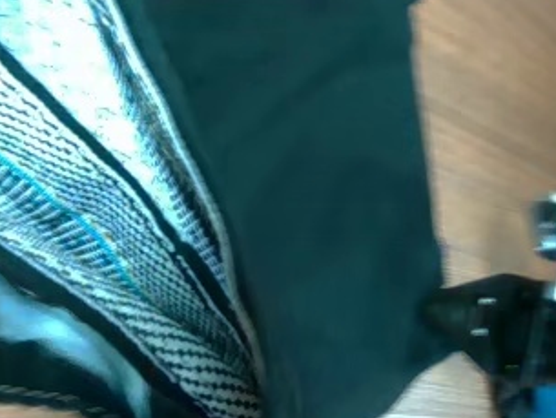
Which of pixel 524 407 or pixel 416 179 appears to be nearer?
pixel 416 179

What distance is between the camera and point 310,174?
0.390 metres

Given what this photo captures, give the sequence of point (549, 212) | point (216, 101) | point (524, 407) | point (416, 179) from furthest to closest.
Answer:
point (524, 407) > point (416, 179) > point (549, 212) > point (216, 101)

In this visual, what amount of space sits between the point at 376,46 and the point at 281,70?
8.9 centimetres

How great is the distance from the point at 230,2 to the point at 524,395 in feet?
1.316

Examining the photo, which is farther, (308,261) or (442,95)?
(442,95)

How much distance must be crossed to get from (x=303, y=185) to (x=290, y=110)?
48 millimetres

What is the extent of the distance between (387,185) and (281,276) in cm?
11.3

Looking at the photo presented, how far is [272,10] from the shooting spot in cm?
38.2

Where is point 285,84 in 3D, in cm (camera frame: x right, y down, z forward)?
(0.5, -7.8, 38.0)

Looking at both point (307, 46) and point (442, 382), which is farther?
point (442, 382)

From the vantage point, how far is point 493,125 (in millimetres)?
511

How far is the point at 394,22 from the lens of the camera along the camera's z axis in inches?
17.39

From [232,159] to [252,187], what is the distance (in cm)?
2.2

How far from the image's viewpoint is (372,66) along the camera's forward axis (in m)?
0.427

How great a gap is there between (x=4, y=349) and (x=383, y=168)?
0.900ft

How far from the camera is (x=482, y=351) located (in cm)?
38.2

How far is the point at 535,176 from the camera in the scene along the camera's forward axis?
1.782ft

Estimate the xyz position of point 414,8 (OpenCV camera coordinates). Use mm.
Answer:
(105, -153, 460)

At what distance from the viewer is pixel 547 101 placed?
21.97 inches

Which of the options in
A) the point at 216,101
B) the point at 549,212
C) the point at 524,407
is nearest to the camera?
the point at 216,101

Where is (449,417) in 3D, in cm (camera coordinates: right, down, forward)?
(13.9, 16.8, 46.6)

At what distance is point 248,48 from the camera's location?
14.51 inches
